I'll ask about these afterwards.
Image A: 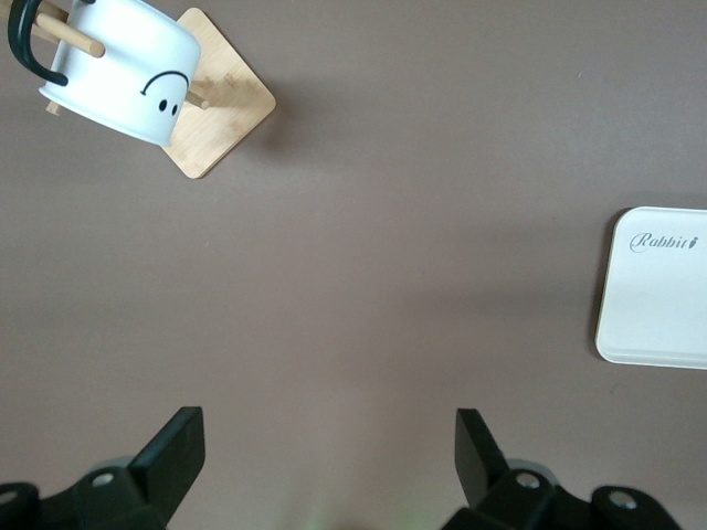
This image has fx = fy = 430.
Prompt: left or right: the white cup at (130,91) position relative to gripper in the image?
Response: Left

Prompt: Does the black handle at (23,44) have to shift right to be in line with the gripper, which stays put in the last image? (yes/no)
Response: Yes

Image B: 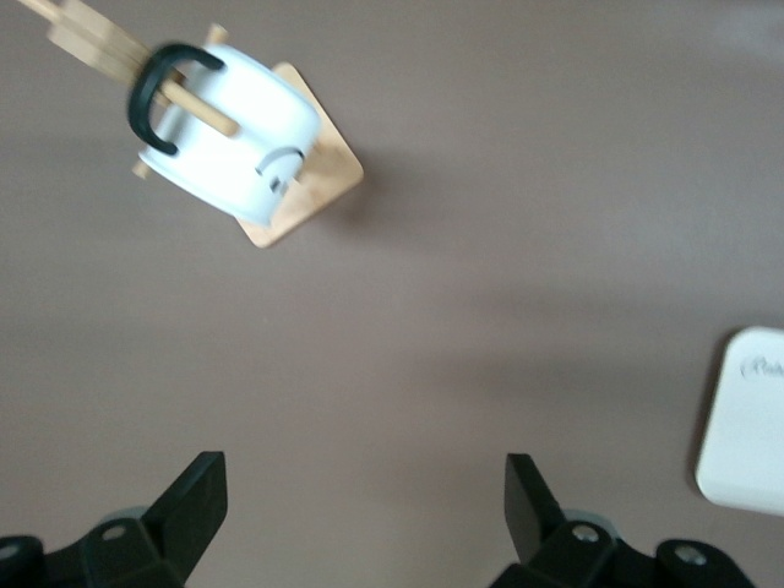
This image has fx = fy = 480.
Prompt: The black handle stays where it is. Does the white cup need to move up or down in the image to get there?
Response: Up

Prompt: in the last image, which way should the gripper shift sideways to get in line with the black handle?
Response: Left

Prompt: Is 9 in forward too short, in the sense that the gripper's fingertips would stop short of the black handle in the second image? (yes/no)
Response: No

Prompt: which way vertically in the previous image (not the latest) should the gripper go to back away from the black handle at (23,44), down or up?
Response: Down

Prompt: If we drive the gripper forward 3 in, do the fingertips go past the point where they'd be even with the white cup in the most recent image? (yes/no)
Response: No

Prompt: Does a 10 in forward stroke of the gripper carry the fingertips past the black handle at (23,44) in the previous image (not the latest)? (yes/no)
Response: Yes

